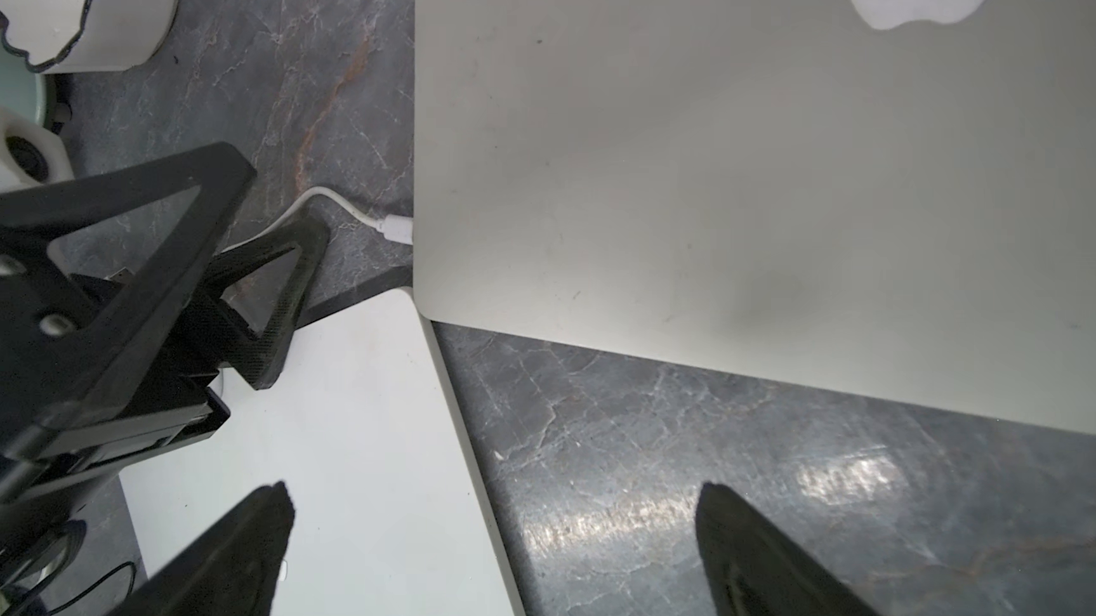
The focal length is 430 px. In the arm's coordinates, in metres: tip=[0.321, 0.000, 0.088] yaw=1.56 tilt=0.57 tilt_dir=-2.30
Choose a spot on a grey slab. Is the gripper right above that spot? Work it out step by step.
Grey slab: pixel (957, 511)
Going straight down, the gripper lands at: (588, 382)
Gap right in the image ≈ 0.108 m
Gap up in the image ≈ -0.019 m
Image right, in the arm's axes = (cos(yaw), sin(yaw)) = (cos(1.56), sin(1.56)) = (0.011, 1.000)
Image up, in the arm's axes = (-sin(yaw), cos(yaw)) = (-1.000, 0.011)
Move = gap right × image right + gap up × image up = 0.108 × (0.011, 1.000) + (-0.019) × (-1.000, 0.011) = (0.020, 0.108) m
Goal = tip + move = (0.321, 0.000) + (0.020, 0.108) = (0.341, 0.108) m
Distance to move = √(0.020² + 0.108²) = 0.110 m
Lined up (within 0.02 m)? 0.110 ≥ 0.02, so no
